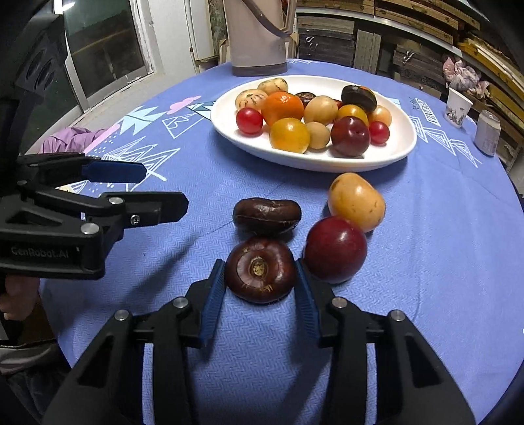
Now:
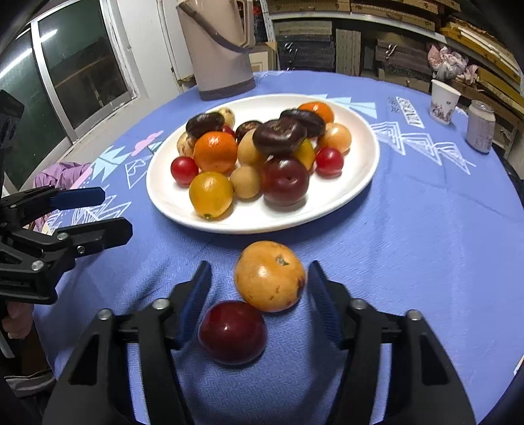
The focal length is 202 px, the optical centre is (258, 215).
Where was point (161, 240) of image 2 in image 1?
[228, 178]
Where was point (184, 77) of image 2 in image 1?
[202, 58]
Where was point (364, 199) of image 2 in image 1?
[404, 166]
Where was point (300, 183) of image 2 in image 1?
[365, 138]
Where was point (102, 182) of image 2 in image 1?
[135, 135]
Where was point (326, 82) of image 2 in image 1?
[354, 75]
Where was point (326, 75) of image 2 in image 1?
[352, 69]
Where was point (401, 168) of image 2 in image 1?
[426, 150]
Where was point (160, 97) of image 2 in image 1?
[177, 75]
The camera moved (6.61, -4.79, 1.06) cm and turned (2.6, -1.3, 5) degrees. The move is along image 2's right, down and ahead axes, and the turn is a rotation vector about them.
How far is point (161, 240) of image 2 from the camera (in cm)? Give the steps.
In image 1: (228, 178)
Lens distortion: too large to triangulate
Estimated depth ≈ 17.7 cm
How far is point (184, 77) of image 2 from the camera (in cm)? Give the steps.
In image 1: (202, 58)
Lens distortion: too large to triangulate
Estimated depth ≈ 125.4 cm
